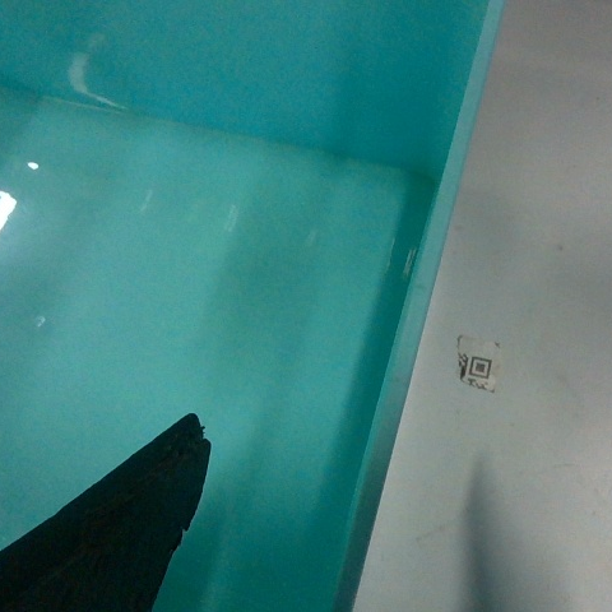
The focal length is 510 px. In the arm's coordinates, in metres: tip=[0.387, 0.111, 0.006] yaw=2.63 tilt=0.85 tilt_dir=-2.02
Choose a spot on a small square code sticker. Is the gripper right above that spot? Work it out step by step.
Small square code sticker: pixel (476, 366)
Going straight down, the gripper lands at: (415, 459)
Offset right in the picture ≈ 0.024 m
Offset up in the picture ≈ 0.035 m
Picture right, in the arm's axes = (cos(yaw), sin(yaw)) = (cos(2.63), sin(2.63)) = (-0.872, 0.490)
Picture up, in the arm's axes = (-sin(yaw), cos(yaw)) = (-0.490, -0.872)
Move = offset right × picture right + offset up × picture up = 0.024 × (-0.872, 0.490) + 0.035 × (-0.490, -0.872) = (-0.038, -0.019) m
New position = tip + move = (0.387, 0.111) + (-0.038, -0.019) = (0.349, 0.092) m
Length of the move = √((-0.038)² + (-0.019)²) = 0.042 m
Lined up (within 0.02 m)? 0.042 ≥ 0.02, so no
